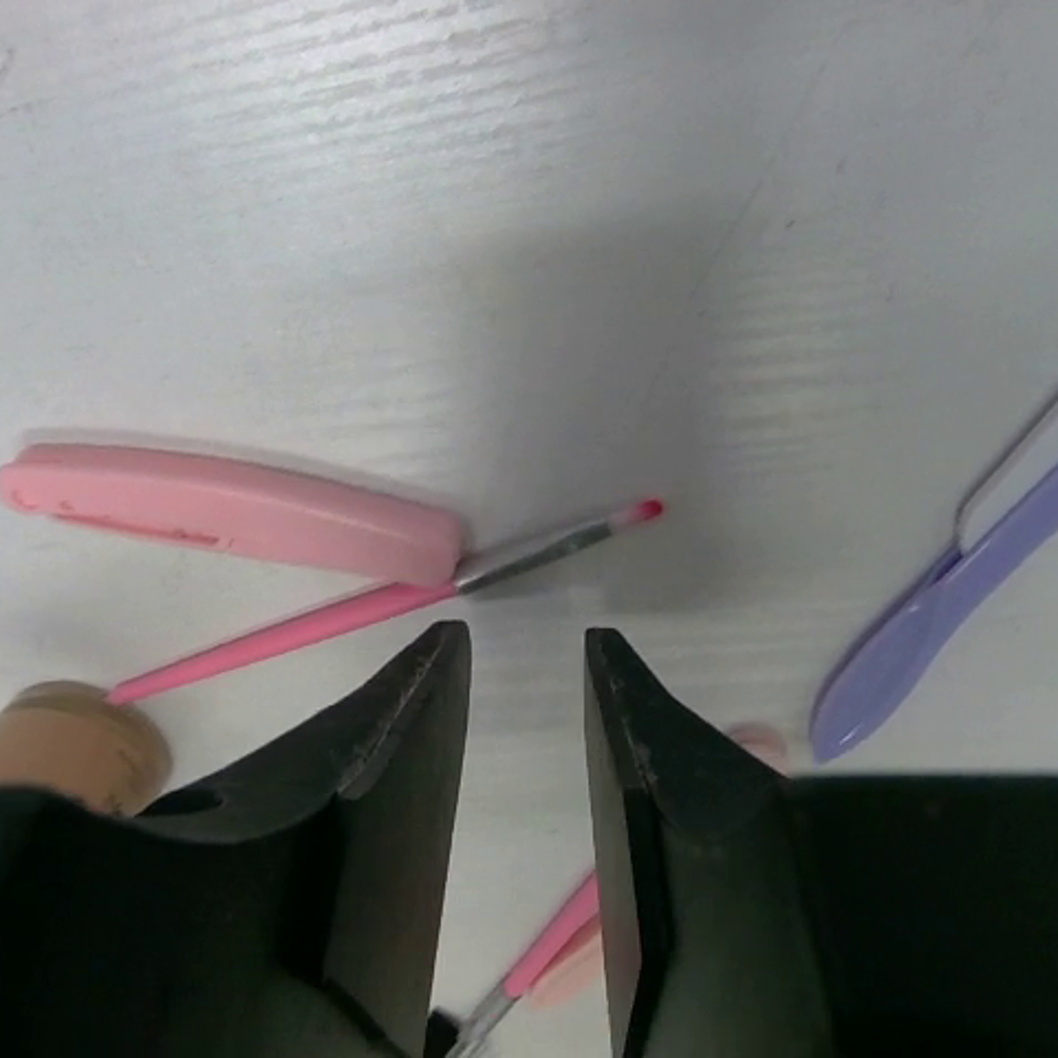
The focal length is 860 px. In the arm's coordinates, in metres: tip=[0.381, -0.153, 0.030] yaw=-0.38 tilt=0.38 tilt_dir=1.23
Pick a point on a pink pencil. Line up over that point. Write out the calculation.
Pink pencil: pixel (490, 567)
Spot straight below the gripper: (527, 614)
Error right in the picture ≈ -0.006 m
Error up in the picture ≈ 0.009 m
Picture right, in the arm's axes = (cos(yaw), sin(yaw)) = (cos(-0.38), sin(-0.38)) = (0.929, -0.371)
Picture up, in the arm's axes = (-sin(yaw), cos(yaw)) = (0.371, 0.929)
Move = error right · picture right + error up · picture up = -0.006 · (0.929, -0.371) + 0.009 · (0.371, 0.929) = (-0.002, 0.011) m
Goal = tip + move = (0.381, -0.153) + (-0.002, 0.011) = (0.379, -0.142) m
Distance to move = √((-0.002)² + 0.011²) = 0.011 m
Lined up before the move (within 0.02 m)? 0.011 < 0.02, so yes
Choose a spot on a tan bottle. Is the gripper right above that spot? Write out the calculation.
Tan bottle: pixel (73, 743)
Spot straight below the gripper: (527, 614)
Error right in the picture ≈ -0.086 m
Error up in the picture ≈ -0.025 m
Picture right, in the arm's axes = (cos(yaw), sin(yaw)) = (cos(-0.38), sin(-0.38)) = (0.929, -0.371)
Picture up, in the arm's axes = (-sin(yaw), cos(yaw)) = (0.371, 0.929)
Move = error right · picture right + error up · picture up = -0.086 · (0.929, -0.371) + (-0.025) · (0.371, 0.929) = (-0.089, 0.009) m
Goal = tip + move = (0.381, -0.153) + (-0.089, 0.009) = (0.292, -0.144) m
Distance to move = √((-0.089)² + 0.009²) = 0.089 m
Lined up (within 0.02 m)? 0.089 ≥ 0.02, so no
